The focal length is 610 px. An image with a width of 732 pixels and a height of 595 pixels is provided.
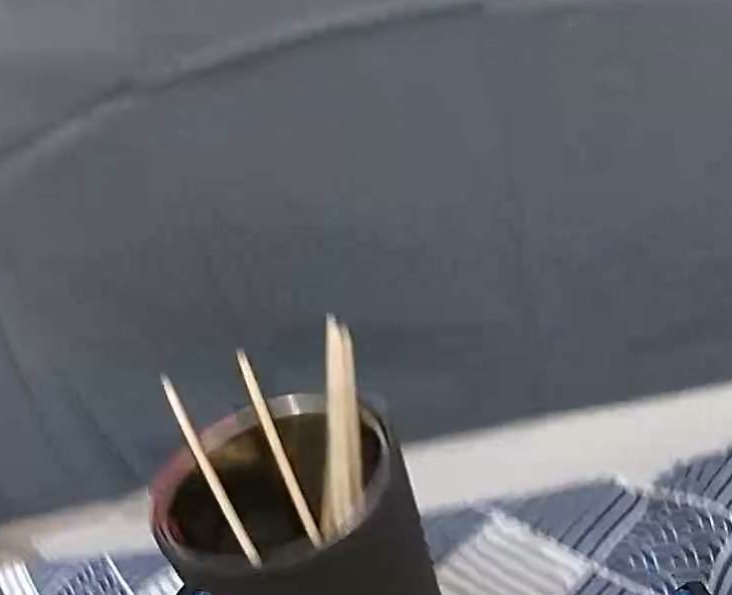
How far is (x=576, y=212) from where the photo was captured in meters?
0.378

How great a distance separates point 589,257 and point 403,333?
136 mm

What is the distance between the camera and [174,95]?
35.5 centimetres

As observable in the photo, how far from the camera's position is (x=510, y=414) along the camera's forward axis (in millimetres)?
449

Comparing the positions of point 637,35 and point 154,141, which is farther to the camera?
point 154,141

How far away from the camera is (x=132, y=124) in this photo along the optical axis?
0.364m

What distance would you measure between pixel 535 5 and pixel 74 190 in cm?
31.1

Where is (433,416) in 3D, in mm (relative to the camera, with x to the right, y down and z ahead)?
(51, 89, 452)

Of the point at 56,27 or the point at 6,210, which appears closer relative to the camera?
the point at 56,27

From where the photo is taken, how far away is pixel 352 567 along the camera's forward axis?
0.200 m

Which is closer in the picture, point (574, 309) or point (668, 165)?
point (668, 165)

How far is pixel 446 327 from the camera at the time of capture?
418mm

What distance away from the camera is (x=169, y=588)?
0.390 m

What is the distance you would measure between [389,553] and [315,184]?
237mm

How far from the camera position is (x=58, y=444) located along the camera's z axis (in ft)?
1.568

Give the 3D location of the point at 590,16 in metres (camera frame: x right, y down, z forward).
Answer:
(0.125, -0.174, 0.323)

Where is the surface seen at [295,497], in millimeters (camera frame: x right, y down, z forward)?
(-33, 90, 269)

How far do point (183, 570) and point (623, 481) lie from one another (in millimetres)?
309

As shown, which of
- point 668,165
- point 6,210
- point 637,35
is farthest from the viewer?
point 6,210

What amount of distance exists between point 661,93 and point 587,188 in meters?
0.081

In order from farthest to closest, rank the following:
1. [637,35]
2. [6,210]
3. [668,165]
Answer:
[6,210], [668,165], [637,35]

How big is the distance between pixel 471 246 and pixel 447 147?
0.068 metres

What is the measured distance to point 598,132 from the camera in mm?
354
